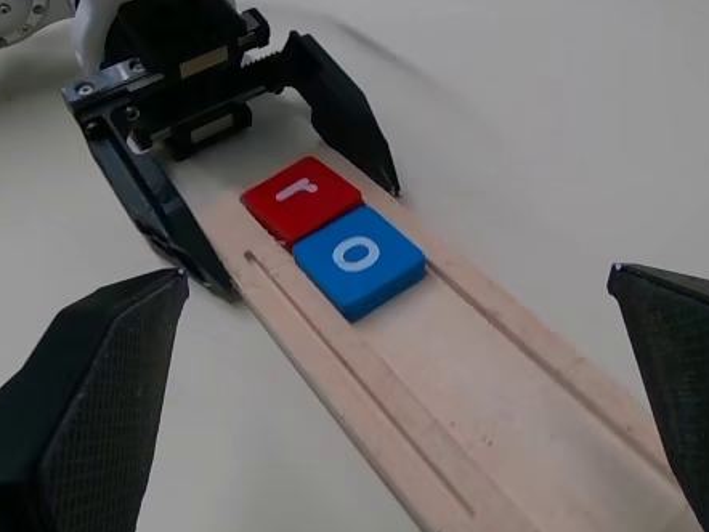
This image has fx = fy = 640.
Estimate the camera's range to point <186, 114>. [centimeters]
22.9 centimeters
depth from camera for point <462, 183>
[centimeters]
24.1 centimeters
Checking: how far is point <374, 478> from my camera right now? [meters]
0.173 meters
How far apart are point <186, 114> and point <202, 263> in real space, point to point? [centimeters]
6.4 centimeters
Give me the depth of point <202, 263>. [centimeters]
20.1 centimeters
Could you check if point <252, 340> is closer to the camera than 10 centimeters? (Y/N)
N
